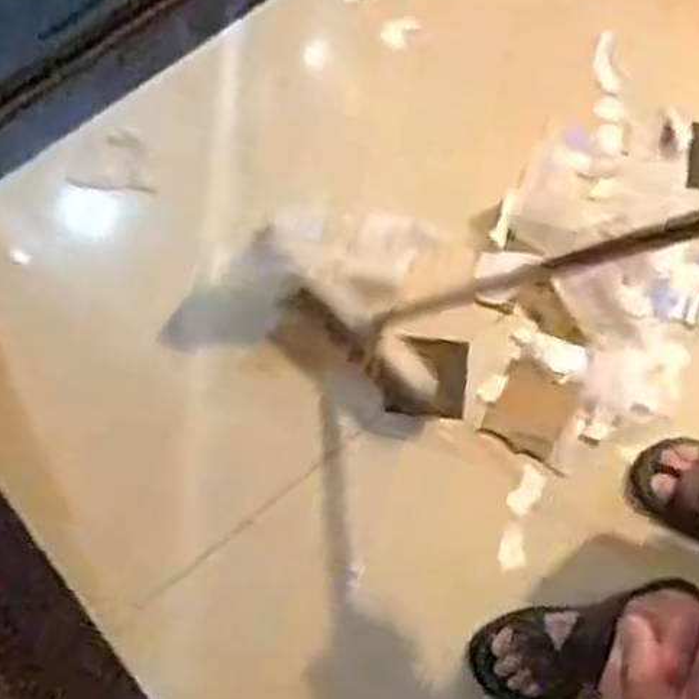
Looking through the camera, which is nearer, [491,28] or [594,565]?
[594,565]

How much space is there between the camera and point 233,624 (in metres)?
1.290

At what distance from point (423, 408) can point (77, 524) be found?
446mm

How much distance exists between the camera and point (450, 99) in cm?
150.3

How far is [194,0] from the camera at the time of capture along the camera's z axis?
1.506 meters

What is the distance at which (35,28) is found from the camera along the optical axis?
145.4 centimetres

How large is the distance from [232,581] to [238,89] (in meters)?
0.660

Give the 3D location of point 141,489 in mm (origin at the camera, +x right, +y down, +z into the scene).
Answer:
(-264, 176, 1404)

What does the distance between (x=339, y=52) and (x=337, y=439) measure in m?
0.550

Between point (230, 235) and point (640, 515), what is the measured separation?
26.27 inches

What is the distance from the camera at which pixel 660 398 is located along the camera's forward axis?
4.345 ft

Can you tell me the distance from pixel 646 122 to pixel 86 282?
0.788 meters

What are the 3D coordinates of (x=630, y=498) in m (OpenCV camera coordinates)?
(0.345, 0.181, 1.301)

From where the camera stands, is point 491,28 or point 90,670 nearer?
point 90,670

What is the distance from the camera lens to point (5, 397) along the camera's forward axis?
1.381 metres

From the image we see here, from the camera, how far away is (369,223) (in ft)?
4.577

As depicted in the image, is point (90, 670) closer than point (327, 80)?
Yes

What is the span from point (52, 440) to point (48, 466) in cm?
3.3

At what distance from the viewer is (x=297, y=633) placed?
129.7 cm

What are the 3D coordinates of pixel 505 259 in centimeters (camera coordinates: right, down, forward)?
(20.3, -11.7, 135.8)

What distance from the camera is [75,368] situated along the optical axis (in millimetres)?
1419
